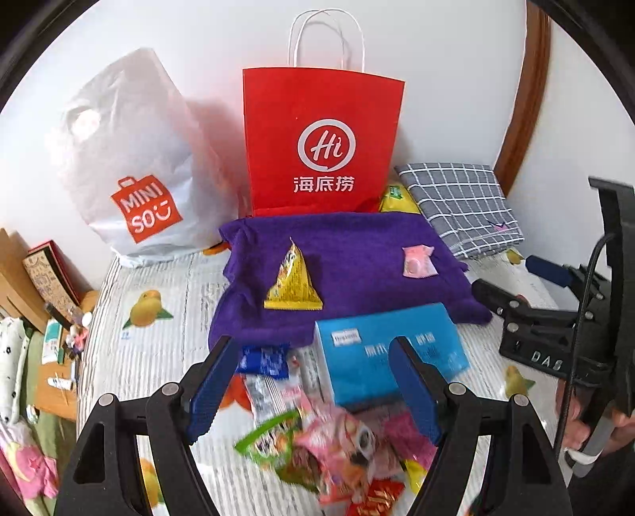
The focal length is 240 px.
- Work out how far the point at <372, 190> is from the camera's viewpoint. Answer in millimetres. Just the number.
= 384
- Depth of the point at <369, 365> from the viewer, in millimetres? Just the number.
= 204
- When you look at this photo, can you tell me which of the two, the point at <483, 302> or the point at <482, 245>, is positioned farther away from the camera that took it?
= point at <482, 245>
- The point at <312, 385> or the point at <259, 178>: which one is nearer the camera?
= point at <312, 385>
